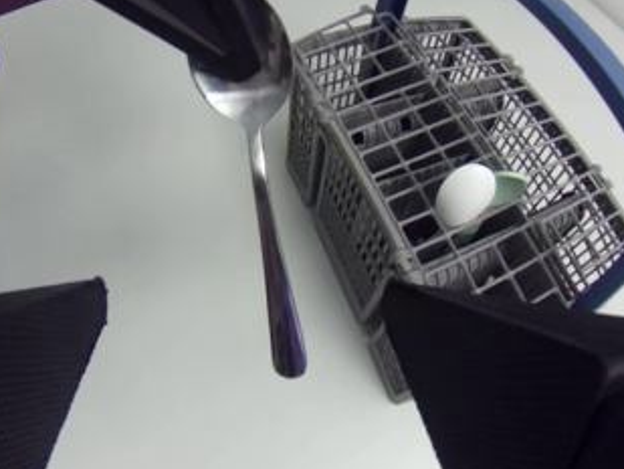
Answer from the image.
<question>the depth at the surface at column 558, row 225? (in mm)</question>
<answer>231</answer>
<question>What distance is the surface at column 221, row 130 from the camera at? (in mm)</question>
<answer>382</answer>
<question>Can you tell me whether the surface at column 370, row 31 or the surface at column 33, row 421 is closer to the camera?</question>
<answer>surface at column 33, row 421</answer>
